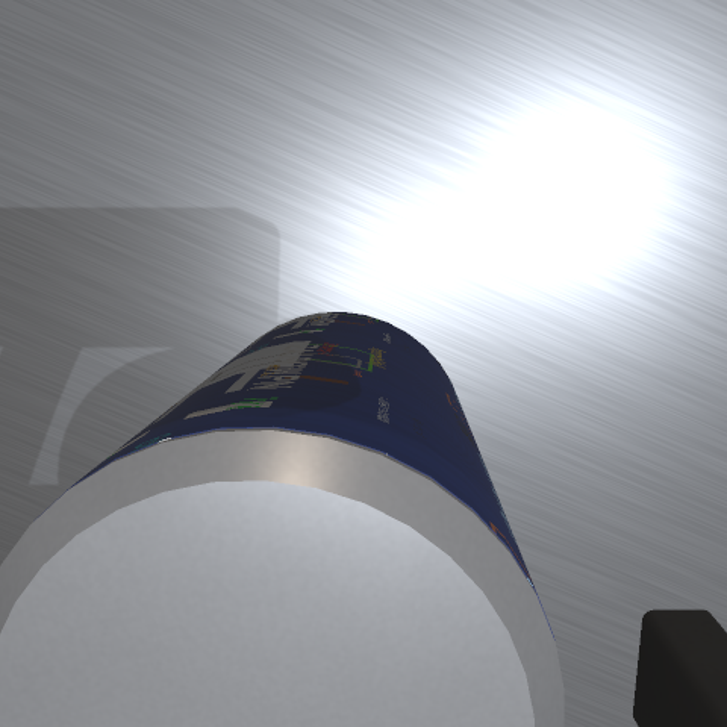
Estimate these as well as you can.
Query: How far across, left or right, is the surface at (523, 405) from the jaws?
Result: 5.5 cm right, roughly.
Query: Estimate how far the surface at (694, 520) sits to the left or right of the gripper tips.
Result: For the surface at (694, 520): 10.2 cm right.
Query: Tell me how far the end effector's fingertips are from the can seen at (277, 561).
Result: My estimate: 3.3 cm.
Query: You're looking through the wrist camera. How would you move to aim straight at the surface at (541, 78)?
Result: 5.6 cm right and 9.0 cm up, roughly.
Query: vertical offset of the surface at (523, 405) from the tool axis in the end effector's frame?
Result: Looks like 0.7 cm up.
